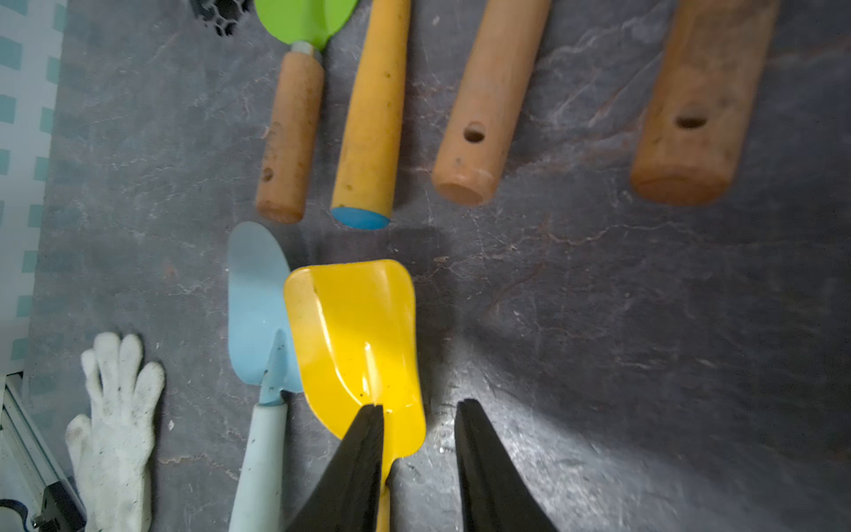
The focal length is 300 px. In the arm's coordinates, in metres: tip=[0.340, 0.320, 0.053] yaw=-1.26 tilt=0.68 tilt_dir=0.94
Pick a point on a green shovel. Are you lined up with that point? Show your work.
Green shovel: pixel (302, 23)
Going straight down, the gripper lands at: (460, 387)
Offset right in the image ≈ -0.087 m
Offset up in the image ≈ 0.178 m
Image right, in the arm's axes = (cos(yaw), sin(yaw)) = (cos(-1.26), sin(-1.26)) = (0.306, -0.952)
Image up, in the arm's axes = (-sin(yaw), cos(yaw)) = (0.952, 0.306)
Move = offset right × image right + offset up × image up = -0.087 × (0.306, -0.952) + 0.178 × (0.952, 0.306) = (0.143, 0.137) m
Target = tip + move = (0.340, 0.320) + (0.143, 0.137) = (0.483, 0.457) m
Length of the move = √(0.143² + 0.137²) = 0.198 m
Lined up (within 0.02 m)? 0.198 ≥ 0.02, so no
